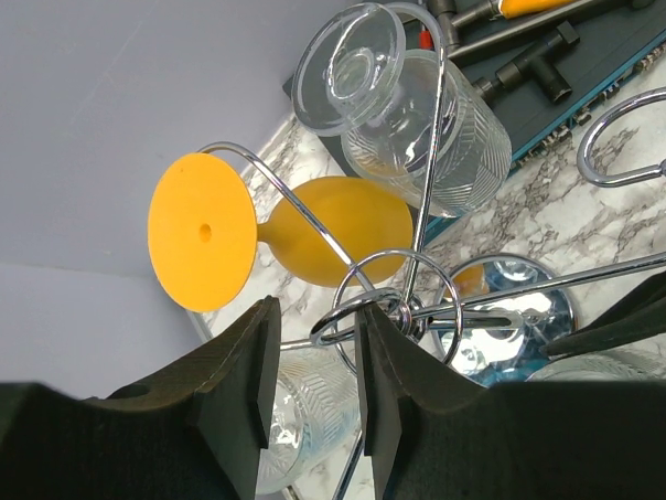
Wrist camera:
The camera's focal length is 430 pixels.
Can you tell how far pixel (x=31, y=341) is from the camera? About 49.3 centimeters
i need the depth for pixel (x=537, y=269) About 43.3 centimeters
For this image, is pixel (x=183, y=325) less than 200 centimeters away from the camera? Yes
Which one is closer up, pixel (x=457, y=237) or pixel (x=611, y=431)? Pixel (x=611, y=431)
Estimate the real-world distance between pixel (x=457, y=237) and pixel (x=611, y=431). About 47.2 centimeters
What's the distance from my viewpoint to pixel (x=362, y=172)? About 23.0 centimeters
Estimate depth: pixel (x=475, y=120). About 21.4 centimeters
